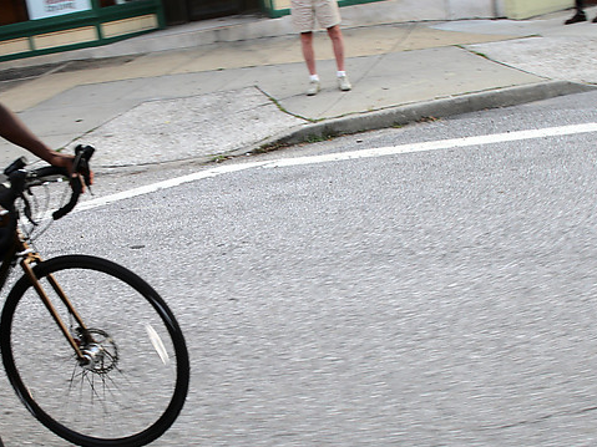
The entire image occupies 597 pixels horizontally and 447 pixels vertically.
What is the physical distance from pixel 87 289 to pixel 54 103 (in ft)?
29.9

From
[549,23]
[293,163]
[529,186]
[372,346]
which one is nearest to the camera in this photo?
[372,346]

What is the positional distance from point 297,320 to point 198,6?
12957mm

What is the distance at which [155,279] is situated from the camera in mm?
5646

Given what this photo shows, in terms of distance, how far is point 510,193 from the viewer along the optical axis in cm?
657

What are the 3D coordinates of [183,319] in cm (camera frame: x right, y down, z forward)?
(-59, 50, 496)

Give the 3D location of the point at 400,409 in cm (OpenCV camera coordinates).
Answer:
(39, 72, 378)

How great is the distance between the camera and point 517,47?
1181 centimetres

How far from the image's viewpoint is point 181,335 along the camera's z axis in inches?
141

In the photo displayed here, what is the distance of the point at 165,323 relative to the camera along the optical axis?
3.56 m

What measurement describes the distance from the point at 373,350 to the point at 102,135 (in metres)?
6.39

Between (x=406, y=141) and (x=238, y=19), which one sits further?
(x=238, y=19)

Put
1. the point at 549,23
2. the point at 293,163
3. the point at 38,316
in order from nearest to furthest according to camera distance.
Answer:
the point at 38,316 → the point at 293,163 → the point at 549,23

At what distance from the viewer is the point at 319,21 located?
1080cm

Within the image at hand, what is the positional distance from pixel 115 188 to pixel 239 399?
4.71 m

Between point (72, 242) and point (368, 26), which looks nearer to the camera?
point (72, 242)

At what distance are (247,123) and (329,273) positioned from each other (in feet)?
15.2

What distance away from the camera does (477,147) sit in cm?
800

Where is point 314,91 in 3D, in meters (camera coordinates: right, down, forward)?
(0.17, -1.43, 10.62)

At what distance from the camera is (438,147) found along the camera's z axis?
823 centimetres

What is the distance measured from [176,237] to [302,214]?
88 cm

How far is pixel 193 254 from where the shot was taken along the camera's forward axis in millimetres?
6059

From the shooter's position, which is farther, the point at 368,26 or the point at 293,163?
the point at 368,26
